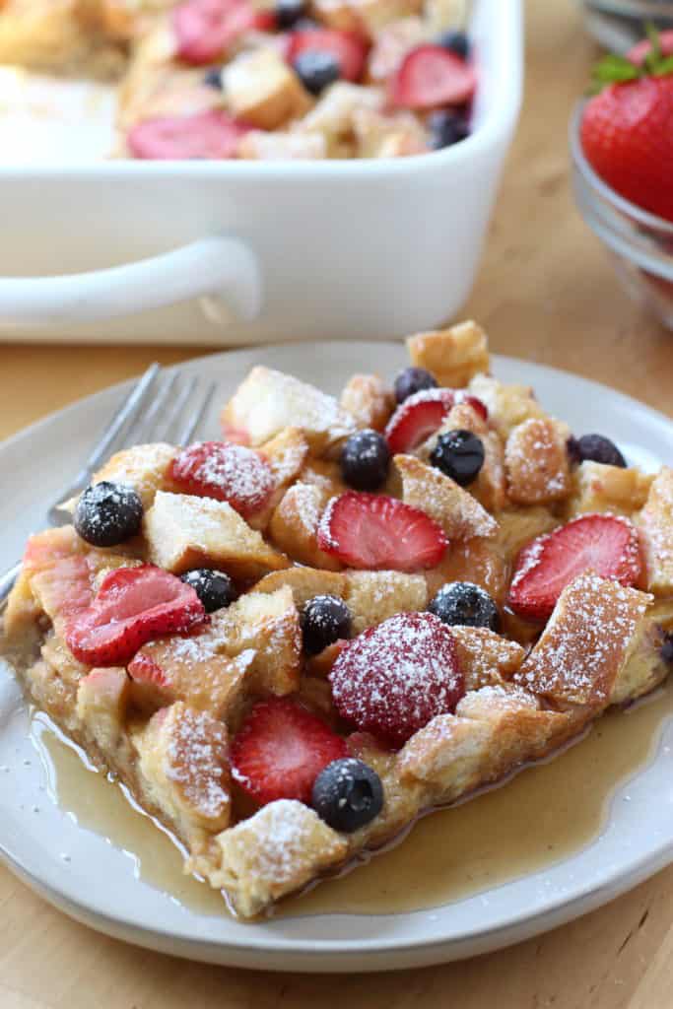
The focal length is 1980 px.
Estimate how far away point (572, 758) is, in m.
0.397
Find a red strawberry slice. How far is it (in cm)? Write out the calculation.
Pixel: (132, 615)
Edges: (68, 645), (190, 586)
Span in the image = sqrt((190 - 68)**2 + (645 - 586)**2) = 136 px
True span ~ 2.7 cm
Distance from the camera = focal length * true span / span in the image = 1980 * 2.7 / 136 = 39.3 cm
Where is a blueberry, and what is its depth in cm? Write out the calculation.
Pixel: (347, 794)
Edges: (339, 830), (355, 759)
Span in the image = sqrt((355 - 339)**2 + (830 - 759)**2) = 73 px
True span ~ 1.3 cm
Distance from the camera = focal length * true span / span in the image = 1980 * 1.3 / 73 = 35.3 cm
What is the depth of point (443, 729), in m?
0.376
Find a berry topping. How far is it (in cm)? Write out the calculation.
Pixel: (397, 676)
Edges: (341, 715), (453, 638)
Span in the image = sqrt((453 - 341)**2 + (715 - 638)**2) = 136 px
True span ~ 2.7 cm
Distance from the camera = focal length * true span / span in the image = 1980 * 2.7 / 136 = 39.3 cm
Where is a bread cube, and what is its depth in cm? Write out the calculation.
Pixel: (206, 538)
Edges: (144, 517), (289, 564)
Span in the image = sqrt((289 - 144)**2 + (564 - 517)**2) = 152 px
True span ~ 3.1 cm
Distance from the camera = focal length * true span / span in the image = 1980 * 3.1 / 152 = 40.4 cm
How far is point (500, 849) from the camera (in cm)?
37.9
